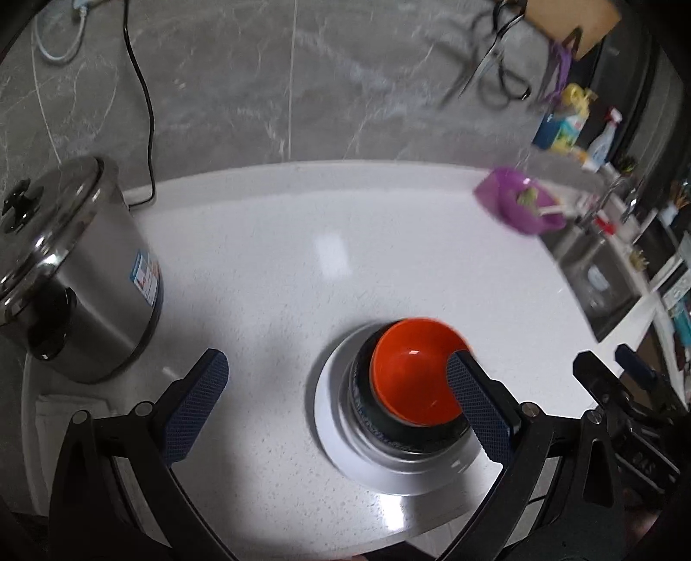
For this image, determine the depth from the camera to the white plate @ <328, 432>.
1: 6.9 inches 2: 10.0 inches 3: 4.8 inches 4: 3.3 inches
2
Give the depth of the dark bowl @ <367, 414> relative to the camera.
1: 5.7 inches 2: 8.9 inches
2
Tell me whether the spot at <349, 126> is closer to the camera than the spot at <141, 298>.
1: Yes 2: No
2
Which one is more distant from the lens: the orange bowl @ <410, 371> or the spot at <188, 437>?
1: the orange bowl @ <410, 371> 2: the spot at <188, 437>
1
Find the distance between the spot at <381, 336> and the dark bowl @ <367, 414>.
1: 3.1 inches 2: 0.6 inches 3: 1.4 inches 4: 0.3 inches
1
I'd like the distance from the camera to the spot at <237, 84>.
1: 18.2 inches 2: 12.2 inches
2
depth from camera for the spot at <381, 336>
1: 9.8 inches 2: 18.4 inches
1
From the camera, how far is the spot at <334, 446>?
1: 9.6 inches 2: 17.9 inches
1
